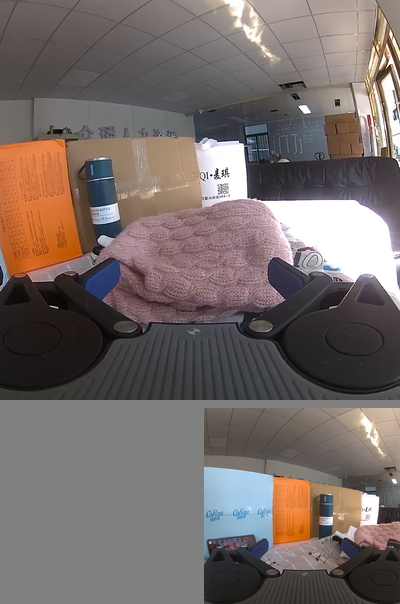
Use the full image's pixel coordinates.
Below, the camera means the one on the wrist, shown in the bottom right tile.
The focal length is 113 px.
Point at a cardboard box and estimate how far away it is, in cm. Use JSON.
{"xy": [347, 507], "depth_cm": 63.6}
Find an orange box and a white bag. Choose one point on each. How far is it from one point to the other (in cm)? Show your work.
Orange box: pixel (291, 510), depth ≈ 47.8 cm
White bag: pixel (369, 512), depth ≈ 78.3 cm
Gap across the image ≈ 55.8 cm
Depth gap = 78.3 - 47.8 = 30.5 cm
Total distance = sqrt(gap across the image^2 + depth gap^2) = sqrt(55.8^2 + 30.5^2) = 63.6 cm
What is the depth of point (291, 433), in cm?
217.8
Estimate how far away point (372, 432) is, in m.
1.734
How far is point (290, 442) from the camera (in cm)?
259.3
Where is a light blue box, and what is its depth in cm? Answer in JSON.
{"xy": [226, 510], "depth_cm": 25.9}
